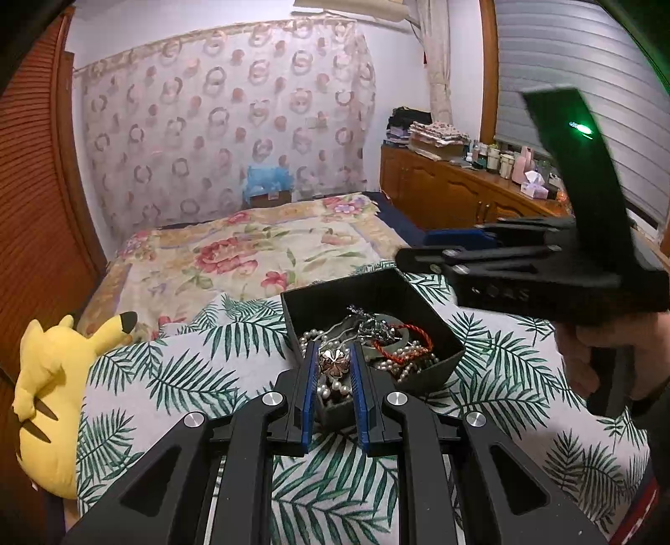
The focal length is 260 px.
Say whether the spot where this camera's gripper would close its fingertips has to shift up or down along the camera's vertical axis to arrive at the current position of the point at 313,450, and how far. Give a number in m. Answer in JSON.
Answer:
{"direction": "down", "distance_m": 0.101}

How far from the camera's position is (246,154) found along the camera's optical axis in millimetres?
1660

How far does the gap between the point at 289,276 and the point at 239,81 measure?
1563mm

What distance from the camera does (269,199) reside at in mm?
1703

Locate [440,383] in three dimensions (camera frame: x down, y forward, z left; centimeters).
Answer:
(9.2, 21.5, -9.9)

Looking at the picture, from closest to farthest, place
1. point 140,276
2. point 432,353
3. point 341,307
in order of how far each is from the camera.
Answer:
point 432,353, point 341,307, point 140,276

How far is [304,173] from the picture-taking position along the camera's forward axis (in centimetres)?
188.7

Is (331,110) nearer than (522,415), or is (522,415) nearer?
(522,415)

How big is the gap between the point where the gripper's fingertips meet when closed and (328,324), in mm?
151

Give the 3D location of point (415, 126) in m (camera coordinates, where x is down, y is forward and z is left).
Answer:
(-1.116, 1.499, -0.565)

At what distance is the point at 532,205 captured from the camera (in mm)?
917

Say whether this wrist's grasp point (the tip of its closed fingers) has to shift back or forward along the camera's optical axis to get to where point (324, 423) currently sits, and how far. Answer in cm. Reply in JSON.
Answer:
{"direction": "forward", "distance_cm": 4.6}

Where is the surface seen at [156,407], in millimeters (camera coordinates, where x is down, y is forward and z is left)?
(123, 193, 179)

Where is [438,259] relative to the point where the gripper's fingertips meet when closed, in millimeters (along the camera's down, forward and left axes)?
(-50, 14, -62)

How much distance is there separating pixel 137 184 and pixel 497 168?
100.29 inches

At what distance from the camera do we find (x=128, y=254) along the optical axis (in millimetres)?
915

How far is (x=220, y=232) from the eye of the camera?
111.4 cm

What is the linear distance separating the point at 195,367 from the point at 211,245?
36.51 inches

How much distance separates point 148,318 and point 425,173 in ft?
5.80

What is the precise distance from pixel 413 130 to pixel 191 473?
6.411 ft

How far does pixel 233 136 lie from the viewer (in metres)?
1.54

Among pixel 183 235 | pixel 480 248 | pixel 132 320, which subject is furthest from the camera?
pixel 183 235

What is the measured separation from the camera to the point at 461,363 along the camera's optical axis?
245mm

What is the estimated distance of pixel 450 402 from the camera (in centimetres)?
21.1

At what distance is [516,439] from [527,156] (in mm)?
1519

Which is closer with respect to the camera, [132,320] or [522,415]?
[522,415]

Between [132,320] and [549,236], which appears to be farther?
[132,320]
